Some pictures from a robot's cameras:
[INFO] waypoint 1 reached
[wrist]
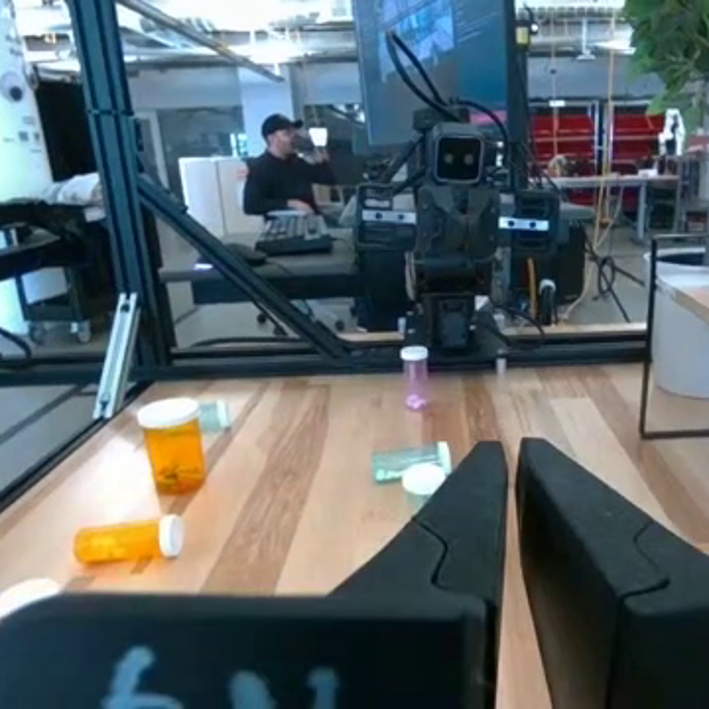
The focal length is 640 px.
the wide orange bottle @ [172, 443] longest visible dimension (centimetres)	7.5
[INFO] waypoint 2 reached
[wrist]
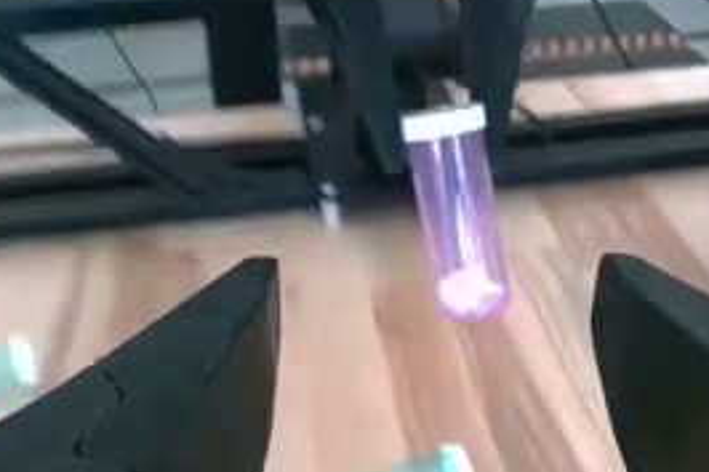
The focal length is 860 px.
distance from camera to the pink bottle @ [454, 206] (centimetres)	25.7
